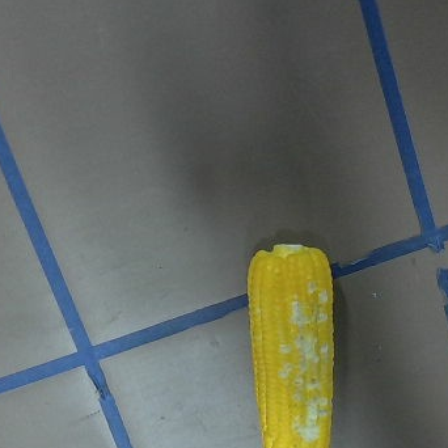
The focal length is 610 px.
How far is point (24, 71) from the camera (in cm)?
36.5
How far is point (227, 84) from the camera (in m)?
0.37
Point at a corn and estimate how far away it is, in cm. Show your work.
Location: (288, 280)
Edge pixels: (255, 383), (331, 381)
Size in the image = sqrt((331 - 255)^2 + (383 - 381)^2) = 76 px
Physical size: about 4.6 cm
Distance = focal length * physical size / size in the image = 610 * 4.6 / 76 = 36.9 cm
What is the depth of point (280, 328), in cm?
35.7
